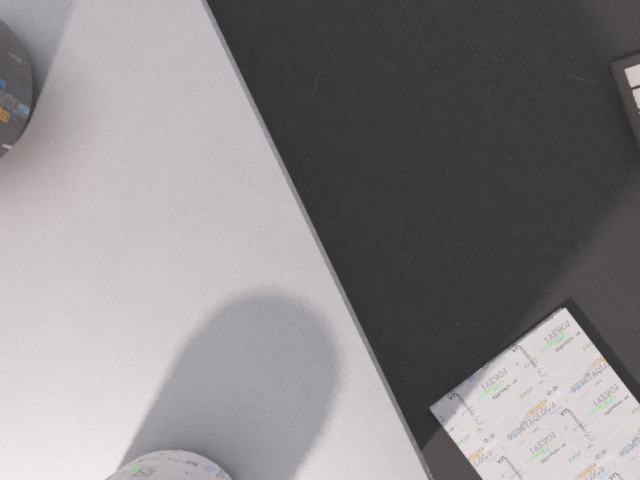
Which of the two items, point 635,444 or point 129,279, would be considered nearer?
point 129,279

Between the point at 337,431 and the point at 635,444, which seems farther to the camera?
the point at 635,444

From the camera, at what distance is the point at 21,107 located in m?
0.581

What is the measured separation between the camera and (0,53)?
54.4 cm

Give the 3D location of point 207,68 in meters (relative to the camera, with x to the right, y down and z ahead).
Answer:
(-0.054, -0.082, 0.599)

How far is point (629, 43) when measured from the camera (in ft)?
3.536

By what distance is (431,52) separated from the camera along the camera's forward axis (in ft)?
3.552

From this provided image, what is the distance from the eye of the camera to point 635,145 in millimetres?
1070

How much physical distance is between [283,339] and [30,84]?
16.9cm

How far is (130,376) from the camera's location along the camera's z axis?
0.592 meters

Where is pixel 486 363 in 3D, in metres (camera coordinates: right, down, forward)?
(0.141, 0.105, 1.067)

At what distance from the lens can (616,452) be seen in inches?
40.84

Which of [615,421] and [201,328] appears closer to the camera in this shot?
[201,328]

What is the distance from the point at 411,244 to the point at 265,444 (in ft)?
1.656

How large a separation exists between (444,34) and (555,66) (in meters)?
0.099

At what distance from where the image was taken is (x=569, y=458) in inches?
40.88

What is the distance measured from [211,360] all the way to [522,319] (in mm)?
526

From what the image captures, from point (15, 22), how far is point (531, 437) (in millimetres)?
604

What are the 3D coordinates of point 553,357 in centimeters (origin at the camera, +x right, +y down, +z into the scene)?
(19.3, 9.7, 104.3)

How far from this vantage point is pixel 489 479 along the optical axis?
103.9 centimetres

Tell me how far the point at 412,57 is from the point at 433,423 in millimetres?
313
